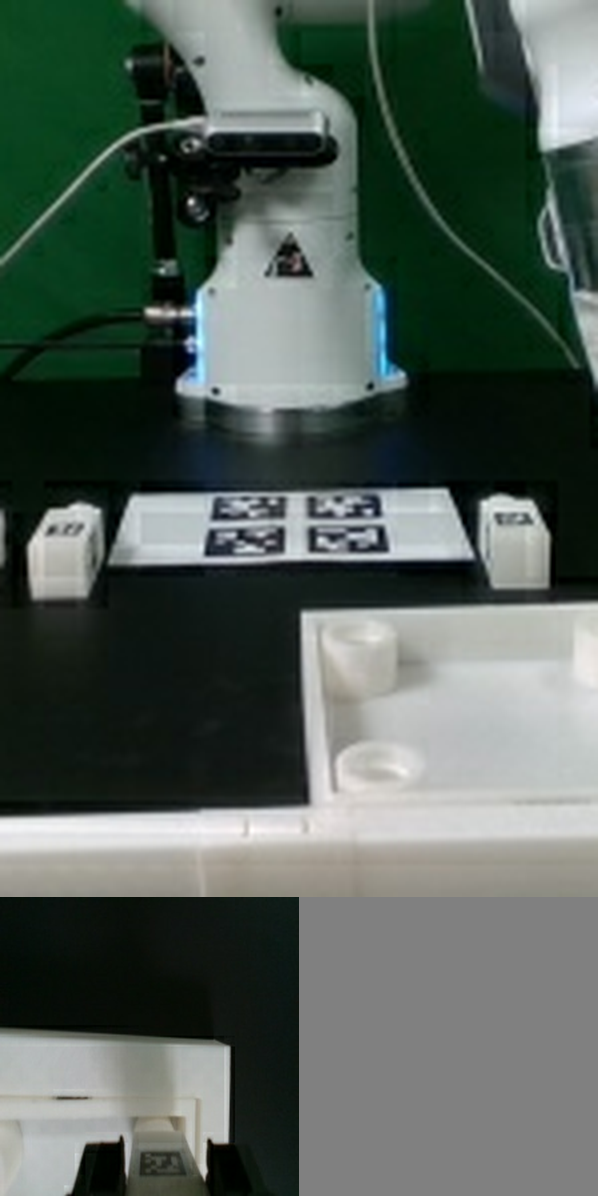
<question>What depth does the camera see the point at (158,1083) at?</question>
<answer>About 135 mm</answer>
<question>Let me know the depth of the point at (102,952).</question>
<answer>About 155 mm</answer>
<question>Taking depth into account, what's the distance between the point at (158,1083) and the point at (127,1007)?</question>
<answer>About 44 mm</answer>
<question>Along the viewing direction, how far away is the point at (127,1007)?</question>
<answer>About 158 mm</answer>
